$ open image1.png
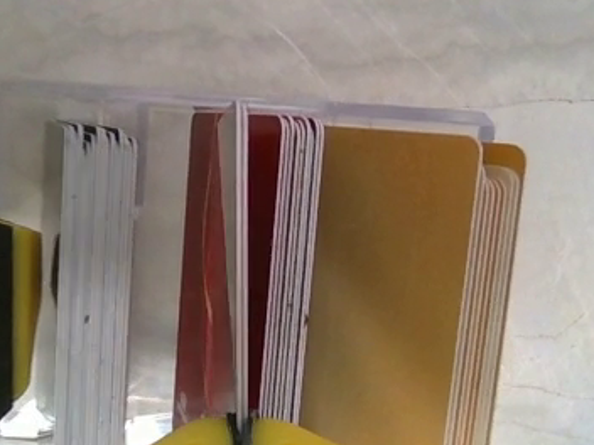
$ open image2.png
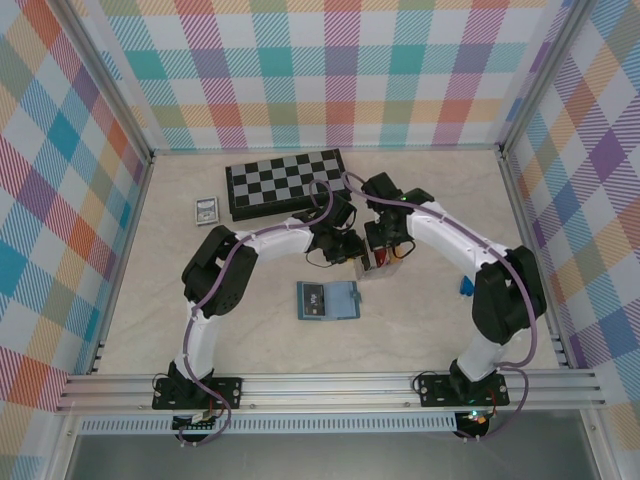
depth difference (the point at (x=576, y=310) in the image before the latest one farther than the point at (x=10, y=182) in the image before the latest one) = 3.0 centimeters
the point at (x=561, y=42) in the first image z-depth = 19.8 centimeters
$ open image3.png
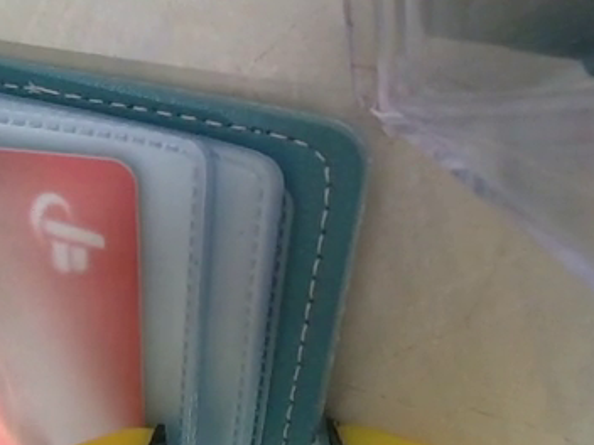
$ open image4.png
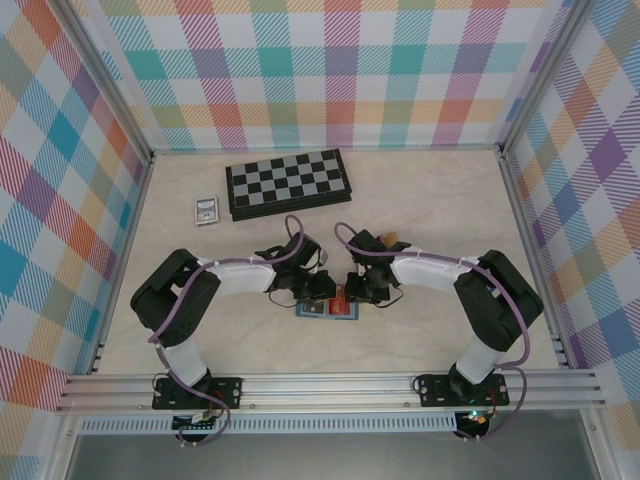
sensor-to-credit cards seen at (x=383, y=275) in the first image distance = 12.9 centimeters
